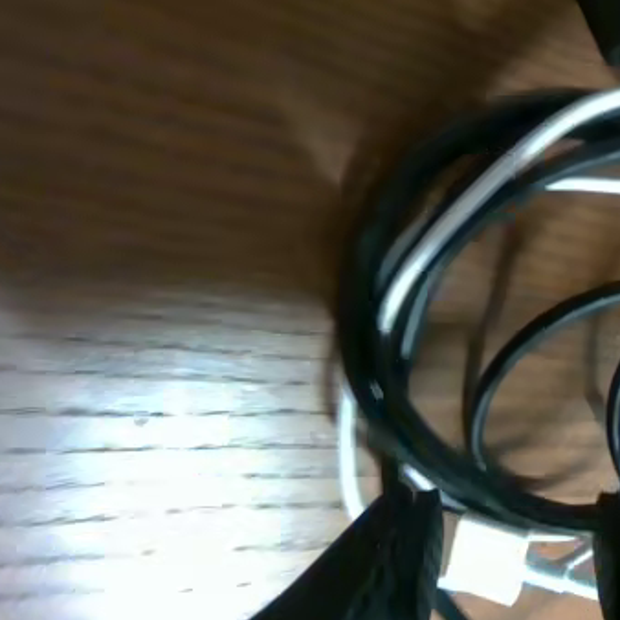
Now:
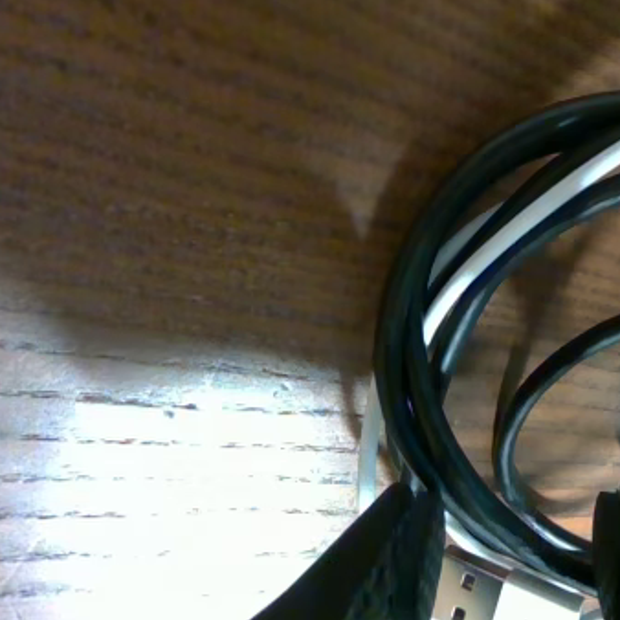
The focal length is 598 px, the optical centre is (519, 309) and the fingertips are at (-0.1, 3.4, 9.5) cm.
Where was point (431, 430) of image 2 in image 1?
[401, 417]
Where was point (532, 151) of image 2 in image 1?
[463, 147]
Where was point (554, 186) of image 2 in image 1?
[478, 181]
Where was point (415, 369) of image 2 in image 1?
[378, 367]
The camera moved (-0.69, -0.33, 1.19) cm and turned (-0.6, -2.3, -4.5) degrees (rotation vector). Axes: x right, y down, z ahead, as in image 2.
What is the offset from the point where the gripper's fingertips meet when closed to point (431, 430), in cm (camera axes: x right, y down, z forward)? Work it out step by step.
In image 1: (401, 417)
Lens distortion: small
With the camera's turn undone = (401, 417) rotated by (0.6, 2.3, 4.5) degrees = (418, 401)
Parallax in y = 401 − 430 = -29 px
Pixels from centre = 401 − 309 = 92 px
Depth = (focal length × move down − pixels from centre × move ahead) ÷ parallax = (598 × (-0.33) − 92 × 1.19) ÷ (-29) = (-197.34 − 109.48) ÷ (-29) = -306.82 ÷ (-29) = 10.6 cm
Right of the camera = (x − centre x) × depth ÷ focal length = (431 − 519) × 10.6 ÷ 598 = -1.6 cm
Down from the camera = (y − centre y) × depth ÷ focal length = (430 − 309) × 10.6 ÷ 598 = 2.1 cm
From the fingertips = (right, down, depth) − fingertips = (-1.6, 2.1, 10.6) − (-0.1, 3.4, 9.5) = (-1.5, -1.3, 1.1) cm
Between the fingers? maybe
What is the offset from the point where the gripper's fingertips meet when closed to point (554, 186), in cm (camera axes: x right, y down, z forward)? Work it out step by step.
In image 1: (478, 181)
Lens distortion: small
With the camera's turn undone = (478, 181) rotated by (0.6, 2.3, 4.5) degrees = (512, 173)
Parallax in x = 512 − 554 = -42 px
Pixels from centre = 512 − 519 = -7 px
Depth = (focal length × move right − pixels from centre × move ahead) ÷ parallax = (598 × (-0.69) − (-7) × 1.19) ÷ (-42) = (-412.62 − (-8.33)) ÷ (-42) = -404.29 ÷ (-42) = 9.6 cm
Right of the camera = (x − centre x) × depth ÷ focal length = (554 − 519) × 9.6 ÷ 598 = 0.6 cm
Down from the camera = (y − centre y) × depth ÷ focal length = (186 − 309) × 9.6 ÷ 598 = -2.0 cm
From the fingertips = (right, down, depth) − fingertips = (0.6, -2.0, 9.6) − (-0.1, 3.4, 9.5) = (0.7, -5.4, 0.1) cm
Between the fingers? no
